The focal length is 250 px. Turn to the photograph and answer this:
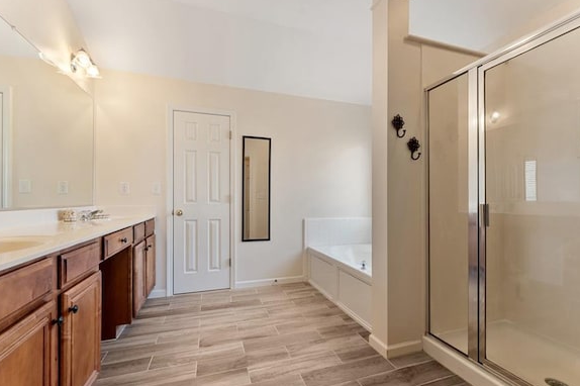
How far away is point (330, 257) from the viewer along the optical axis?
105 inches

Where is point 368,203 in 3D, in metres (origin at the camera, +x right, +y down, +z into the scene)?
(1.12, 0.16, 3.60)

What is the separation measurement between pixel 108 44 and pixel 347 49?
2.34 m

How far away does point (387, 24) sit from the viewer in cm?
168

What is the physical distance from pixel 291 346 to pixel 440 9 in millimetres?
2952

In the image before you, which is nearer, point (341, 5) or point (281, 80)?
point (341, 5)

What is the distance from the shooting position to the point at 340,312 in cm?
230

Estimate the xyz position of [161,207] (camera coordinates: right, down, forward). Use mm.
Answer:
(-1386, 163, 2752)

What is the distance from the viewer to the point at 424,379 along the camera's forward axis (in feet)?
4.69

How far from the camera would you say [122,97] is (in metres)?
2.69

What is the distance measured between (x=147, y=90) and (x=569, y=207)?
3738 mm

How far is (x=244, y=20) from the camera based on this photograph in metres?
2.42

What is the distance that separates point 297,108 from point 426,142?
1.87 meters

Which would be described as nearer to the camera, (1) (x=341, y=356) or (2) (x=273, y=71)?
(1) (x=341, y=356)

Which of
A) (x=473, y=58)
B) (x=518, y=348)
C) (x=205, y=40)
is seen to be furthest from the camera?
(x=205, y=40)

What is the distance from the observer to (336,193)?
3445 mm

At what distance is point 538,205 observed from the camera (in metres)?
1.80

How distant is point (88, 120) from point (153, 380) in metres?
2.32

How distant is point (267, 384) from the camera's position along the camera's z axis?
140 cm

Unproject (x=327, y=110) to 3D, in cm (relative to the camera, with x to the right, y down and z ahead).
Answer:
(51, -109, 340)

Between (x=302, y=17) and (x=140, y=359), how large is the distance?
2.99m

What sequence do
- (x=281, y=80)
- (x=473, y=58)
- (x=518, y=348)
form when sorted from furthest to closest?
(x=281, y=80) → (x=473, y=58) → (x=518, y=348)

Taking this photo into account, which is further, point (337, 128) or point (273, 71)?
point (337, 128)
